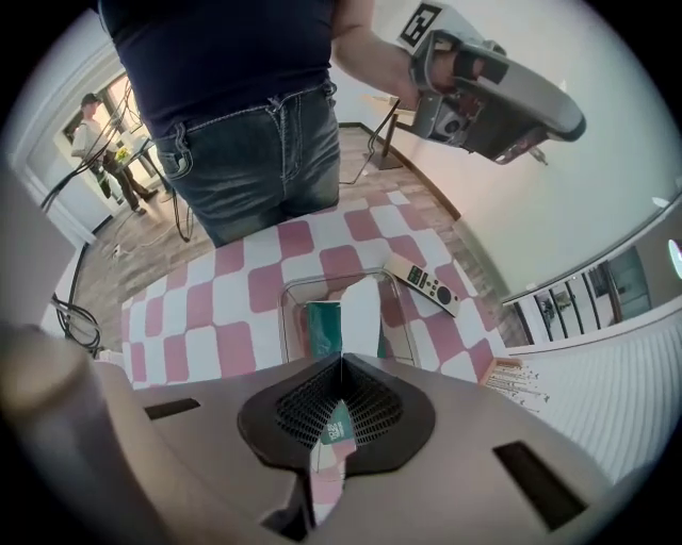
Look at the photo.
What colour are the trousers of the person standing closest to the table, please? The trousers are blue denim.
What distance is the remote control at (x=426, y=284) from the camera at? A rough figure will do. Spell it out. Two hundred fifty-one millimetres.
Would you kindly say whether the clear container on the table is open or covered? It is open at the top.
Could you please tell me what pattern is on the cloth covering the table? The cloth has a wavy checkered pattern in white and dusty pink.
